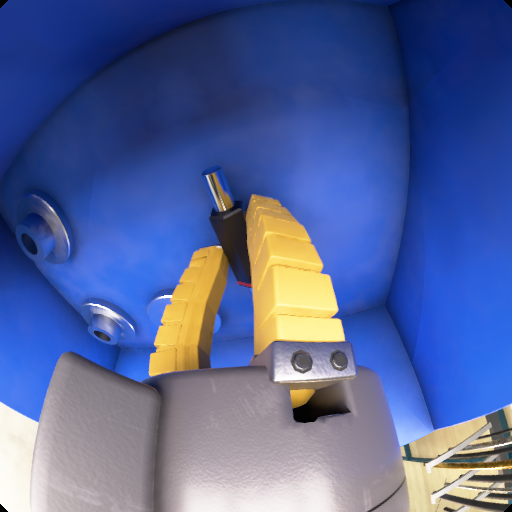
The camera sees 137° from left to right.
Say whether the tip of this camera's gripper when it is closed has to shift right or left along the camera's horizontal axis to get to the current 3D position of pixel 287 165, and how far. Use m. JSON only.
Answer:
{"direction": "right", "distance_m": 0.024}

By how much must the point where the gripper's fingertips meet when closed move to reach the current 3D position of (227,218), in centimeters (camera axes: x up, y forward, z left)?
(1.5, -2.6, 1.2)

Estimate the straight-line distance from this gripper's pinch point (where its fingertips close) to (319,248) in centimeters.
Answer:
6.2

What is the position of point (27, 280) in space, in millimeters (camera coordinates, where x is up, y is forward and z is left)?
(-28, 146, 266)

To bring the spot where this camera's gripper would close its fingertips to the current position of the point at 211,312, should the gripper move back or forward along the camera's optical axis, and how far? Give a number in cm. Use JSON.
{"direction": "back", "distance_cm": 3.3}

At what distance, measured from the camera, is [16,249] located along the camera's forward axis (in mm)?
135

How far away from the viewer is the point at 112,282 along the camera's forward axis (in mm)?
183

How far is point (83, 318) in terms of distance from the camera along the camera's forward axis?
224 millimetres

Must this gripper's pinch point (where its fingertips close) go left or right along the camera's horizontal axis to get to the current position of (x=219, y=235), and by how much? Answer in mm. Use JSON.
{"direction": "left", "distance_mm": 18}

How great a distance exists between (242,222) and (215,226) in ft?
0.052

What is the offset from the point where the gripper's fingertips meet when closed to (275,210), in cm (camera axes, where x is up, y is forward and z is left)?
(1.5, -4.6, -1.3)

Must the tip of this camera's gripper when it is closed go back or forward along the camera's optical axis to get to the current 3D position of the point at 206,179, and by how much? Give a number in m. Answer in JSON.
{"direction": "back", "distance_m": 0.035}

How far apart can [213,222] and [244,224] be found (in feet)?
0.059

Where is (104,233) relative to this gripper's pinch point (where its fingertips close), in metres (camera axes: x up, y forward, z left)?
(0.013, 0.006, 0.122)

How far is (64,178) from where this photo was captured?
0.368 feet

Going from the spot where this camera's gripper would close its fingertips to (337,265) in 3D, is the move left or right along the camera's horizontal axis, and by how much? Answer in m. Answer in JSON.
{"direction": "right", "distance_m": 0.077}

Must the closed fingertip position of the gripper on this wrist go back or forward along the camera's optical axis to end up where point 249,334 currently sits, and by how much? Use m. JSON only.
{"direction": "forward", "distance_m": 0.106}

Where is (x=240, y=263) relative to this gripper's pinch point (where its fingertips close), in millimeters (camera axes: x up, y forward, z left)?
(-10, -6, 6)

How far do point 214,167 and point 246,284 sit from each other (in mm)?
81

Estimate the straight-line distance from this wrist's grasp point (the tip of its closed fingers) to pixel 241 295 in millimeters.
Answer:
73
